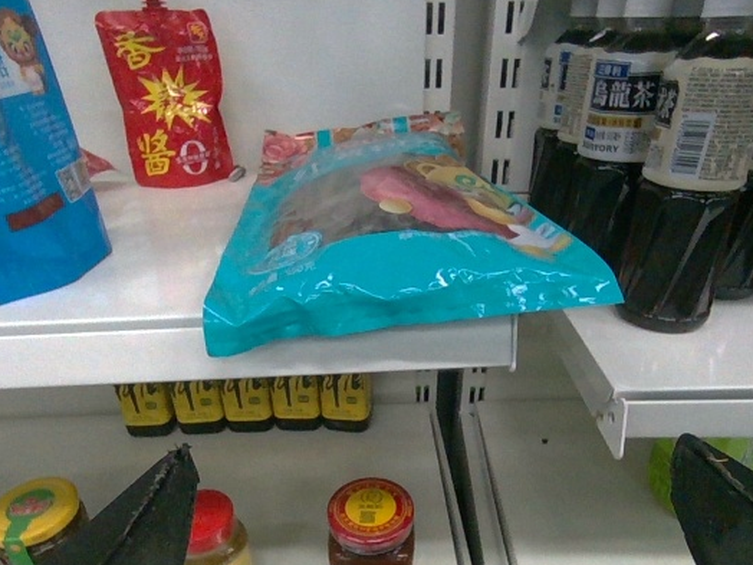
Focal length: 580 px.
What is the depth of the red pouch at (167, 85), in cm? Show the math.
True size ~ 9.5 cm
Opposite edges: (118, 99), (220, 72)
Size in pixels = sqrt((220 - 118)**2 + (99 - 72)**2) = 106 px
Depth = focal length * true size / size in pixels = 580 * 9.5 / 106 = 52.0 cm
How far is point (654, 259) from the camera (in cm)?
38.5
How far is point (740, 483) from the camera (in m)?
0.084
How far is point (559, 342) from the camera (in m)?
0.414
